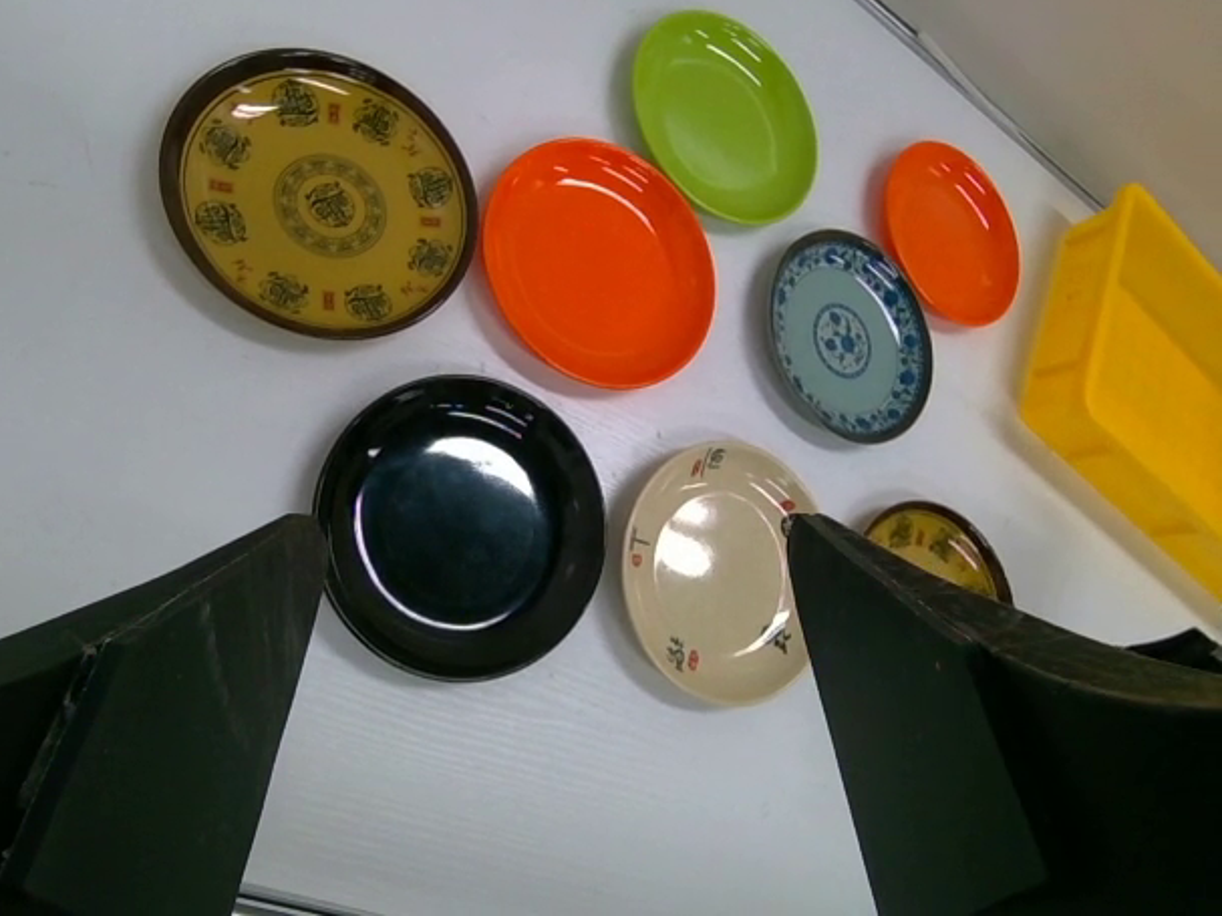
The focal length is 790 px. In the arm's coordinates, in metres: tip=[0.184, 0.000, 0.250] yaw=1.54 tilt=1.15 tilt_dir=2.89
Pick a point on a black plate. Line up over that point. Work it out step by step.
Black plate: pixel (460, 504)
Spot straight below the gripper: (335, 580)
Offset right in the picture ~ 0.059 m
Offset up in the picture ~ 0.039 m
Picture right, in the arm's axes = (cos(yaw), sin(yaw)) = (cos(1.54), sin(1.54)) = (0.031, 1.000)
Picture up, in the arm's axes = (-sin(yaw), cos(yaw)) = (-1.000, 0.031)
Move = offset right * picture right + offset up * picture up = 0.059 * (0.031, 1.000) + 0.039 * (-1.000, 0.031) = (-0.037, 0.060) m
Target = tip + move = (0.184, 0.000) + (-0.037, 0.060) = (0.147, 0.060) m
Length of the move = sqrt((-0.037)**2 + 0.060**2) = 0.070 m
Lined up to begin with (within 0.02 m)? 0.070 >= 0.02, so no
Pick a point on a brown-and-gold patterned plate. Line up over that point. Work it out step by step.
Brown-and-gold patterned plate: pixel (321, 192)
Spot straight below the gripper: (335, 580)
Offset right in the picture ~ -0.020 m
Offset up in the picture ~ 0.190 m
Picture right, in the arm's axes = (cos(yaw), sin(yaw)) = (cos(1.54), sin(1.54)) = (0.031, 1.000)
Picture up, in the arm's axes = (-sin(yaw), cos(yaw)) = (-1.000, 0.031)
Move = offset right * picture right + offset up * picture up = -0.020 * (0.031, 1.000) + 0.190 * (-1.000, 0.031) = (-0.191, -0.014) m
Target = tip + move = (0.184, 0.000) + (-0.191, -0.014) = (-0.007, -0.014) m
Length of the move = sqrt((-0.191)**2 + (-0.014)**2) = 0.192 m
Lined up to begin with (within 0.02 m)? 0.192 >= 0.02, so no
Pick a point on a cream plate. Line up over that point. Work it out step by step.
Cream plate: pixel (705, 548)
Spot straight below the gripper: (335, 580)
Offset right in the picture ~ 0.210 m
Offset up in the picture ~ 0.021 m
Picture right, in the arm's axes = (cos(yaw), sin(yaw)) = (cos(1.54), sin(1.54)) = (0.031, 1.000)
Picture up, in the arm's axes = (-sin(yaw), cos(yaw)) = (-1.000, 0.031)
Move = offset right * picture right + offset up * picture up = 0.210 * (0.031, 1.000) + 0.021 * (-1.000, 0.031) = (-0.014, 0.211) m
Target = tip + move = (0.184, 0.000) + (-0.014, 0.211) = (0.170, 0.211) m
Length of the move = sqrt((-0.014)**2 + 0.211**2) = 0.211 m
Lined up to begin with (within 0.02 m)? 0.211 >= 0.02, so no
